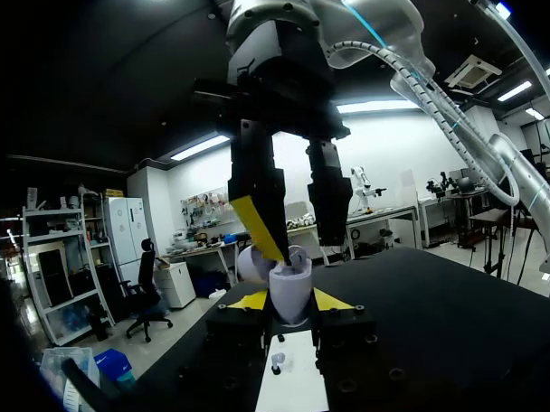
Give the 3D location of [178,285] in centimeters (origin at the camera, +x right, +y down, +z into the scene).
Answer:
(-138.9, 109.2, 228.1)

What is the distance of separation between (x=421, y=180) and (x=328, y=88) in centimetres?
354.7

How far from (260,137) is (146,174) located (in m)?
3.949

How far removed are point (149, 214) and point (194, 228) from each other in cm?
95.2

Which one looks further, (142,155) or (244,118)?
(142,155)

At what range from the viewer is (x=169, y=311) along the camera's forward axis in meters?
2.151

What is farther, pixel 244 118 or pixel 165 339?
pixel 165 339

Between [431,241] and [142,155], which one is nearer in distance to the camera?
[431,241]

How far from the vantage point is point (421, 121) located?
2.644 m

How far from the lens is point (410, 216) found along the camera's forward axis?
2032 mm

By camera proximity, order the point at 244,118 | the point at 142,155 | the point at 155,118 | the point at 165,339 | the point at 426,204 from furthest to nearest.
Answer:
the point at 142,155, the point at 155,118, the point at 426,204, the point at 165,339, the point at 244,118

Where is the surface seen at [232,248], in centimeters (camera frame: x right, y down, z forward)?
(-71.1, 67.8, 302.5)

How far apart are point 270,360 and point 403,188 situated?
3226 millimetres

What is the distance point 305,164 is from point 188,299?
2.847 m

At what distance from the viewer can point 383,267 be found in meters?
0.478

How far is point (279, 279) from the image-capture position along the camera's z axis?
95 mm

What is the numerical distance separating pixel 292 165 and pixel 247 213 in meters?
3.194

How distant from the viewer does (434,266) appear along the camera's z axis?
0.348 meters

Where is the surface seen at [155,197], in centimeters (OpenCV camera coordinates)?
(-236.1, -20.4, 322.1)

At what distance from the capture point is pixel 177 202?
3595 mm

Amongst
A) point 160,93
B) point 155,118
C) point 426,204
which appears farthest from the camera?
point 155,118

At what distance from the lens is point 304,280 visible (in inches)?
3.77

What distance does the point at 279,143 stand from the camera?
326.8cm
